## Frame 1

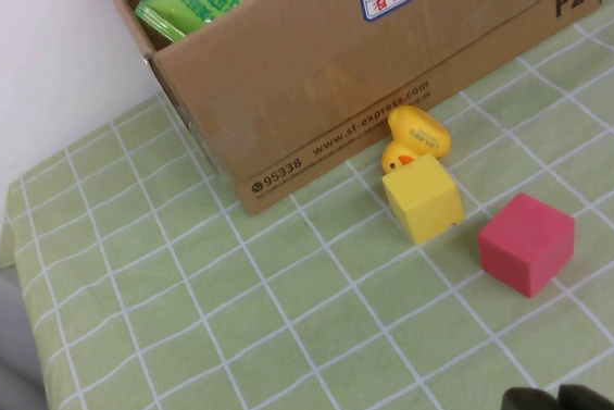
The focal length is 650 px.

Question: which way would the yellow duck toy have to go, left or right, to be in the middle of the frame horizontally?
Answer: left

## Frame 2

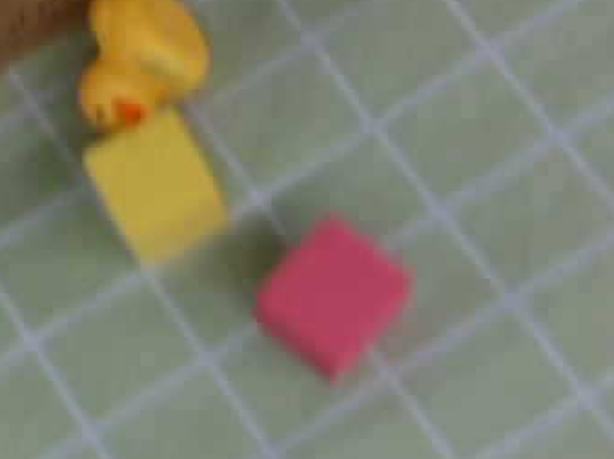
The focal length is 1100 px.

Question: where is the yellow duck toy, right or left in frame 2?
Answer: left

